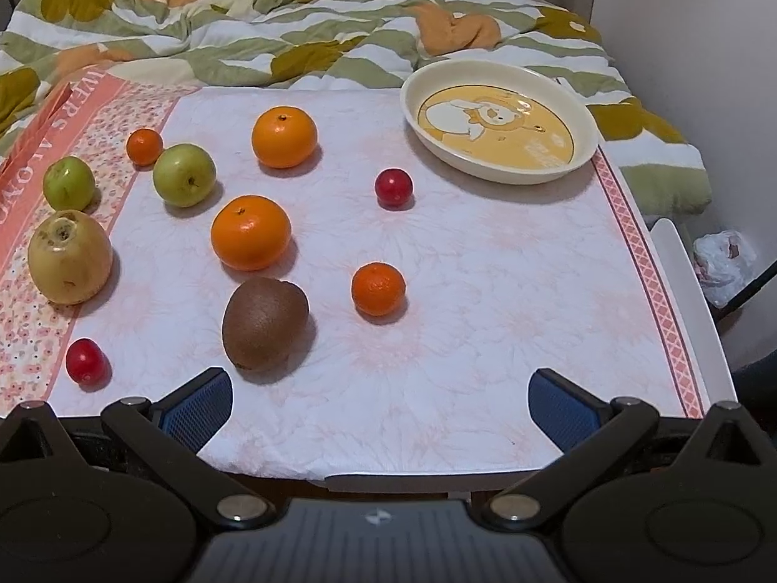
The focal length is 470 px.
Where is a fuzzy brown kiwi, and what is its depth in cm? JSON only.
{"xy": [264, 323], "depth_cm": 27.2}
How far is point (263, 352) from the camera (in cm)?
27.0
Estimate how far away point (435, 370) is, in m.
0.30
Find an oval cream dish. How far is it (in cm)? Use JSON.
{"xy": [498, 167], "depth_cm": 36.8}
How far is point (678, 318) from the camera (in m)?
0.31
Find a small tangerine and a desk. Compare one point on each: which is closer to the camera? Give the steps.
Small tangerine: pixel (378, 289), depth ≈ 30.4 cm
Desk: pixel (495, 265), depth ≈ 35.1 cm
Depths: 30.4 < 35.1
Answer: small tangerine
